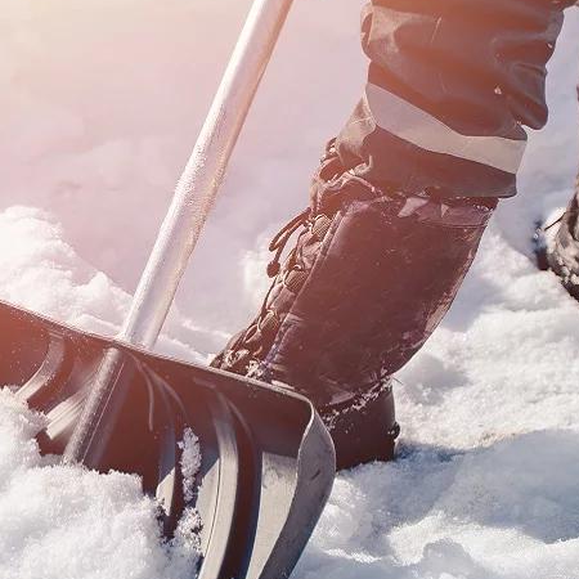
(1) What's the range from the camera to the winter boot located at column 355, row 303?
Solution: 3.9 ft
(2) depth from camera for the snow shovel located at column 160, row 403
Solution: 3.9 ft
